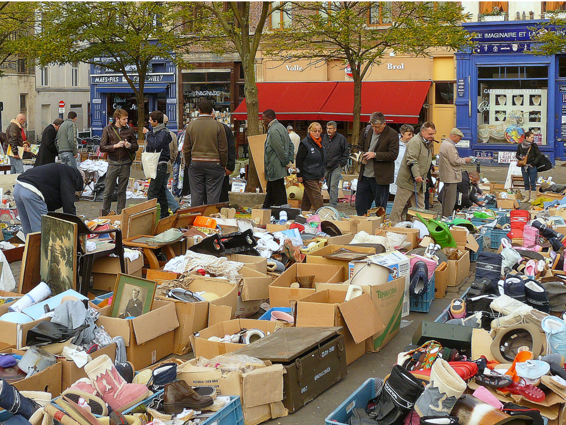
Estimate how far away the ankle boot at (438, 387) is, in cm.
375.2
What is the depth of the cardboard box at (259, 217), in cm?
941.4
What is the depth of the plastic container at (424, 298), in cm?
686.3
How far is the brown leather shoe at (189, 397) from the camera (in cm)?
392.2
